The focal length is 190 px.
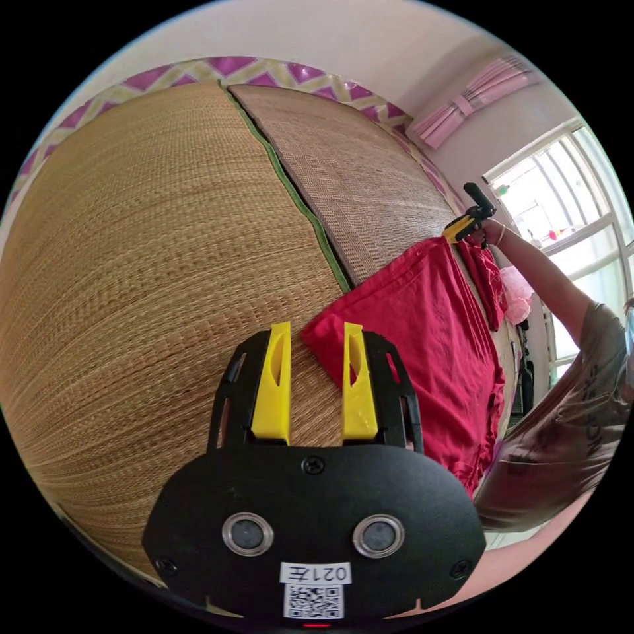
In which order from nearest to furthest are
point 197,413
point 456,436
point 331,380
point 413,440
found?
point 413,440
point 197,413
point 331,380
point 456,436

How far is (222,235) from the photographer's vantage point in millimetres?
166

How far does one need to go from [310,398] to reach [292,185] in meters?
0.28

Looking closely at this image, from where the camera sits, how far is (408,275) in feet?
0.94

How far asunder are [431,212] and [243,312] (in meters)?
0.64

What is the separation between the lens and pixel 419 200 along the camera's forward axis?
45.5 centimetres

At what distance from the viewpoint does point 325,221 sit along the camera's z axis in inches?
9.39

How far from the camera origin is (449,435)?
0.24 m

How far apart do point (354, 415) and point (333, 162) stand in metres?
0.45

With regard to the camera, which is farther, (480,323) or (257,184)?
(480,323)

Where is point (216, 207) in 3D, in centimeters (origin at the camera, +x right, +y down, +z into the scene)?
(-12.1, -13.3, 16.9)

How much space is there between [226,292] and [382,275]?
205 mm

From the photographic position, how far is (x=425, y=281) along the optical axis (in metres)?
0.31

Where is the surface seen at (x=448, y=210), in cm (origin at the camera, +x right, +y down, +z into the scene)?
(55.4, -48.8, 60.8)

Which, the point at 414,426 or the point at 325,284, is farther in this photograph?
the point at 325,284

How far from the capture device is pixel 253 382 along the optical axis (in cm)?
7.9

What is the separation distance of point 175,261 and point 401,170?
725mm

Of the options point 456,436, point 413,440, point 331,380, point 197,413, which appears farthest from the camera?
point 456,436

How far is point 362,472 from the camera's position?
4.4cm

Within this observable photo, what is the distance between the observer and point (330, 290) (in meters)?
0.21

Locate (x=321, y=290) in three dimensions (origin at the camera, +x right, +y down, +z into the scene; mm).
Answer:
(0, -36, 204)

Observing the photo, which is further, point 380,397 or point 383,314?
point 383,314

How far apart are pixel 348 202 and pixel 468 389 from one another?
1.435 ft
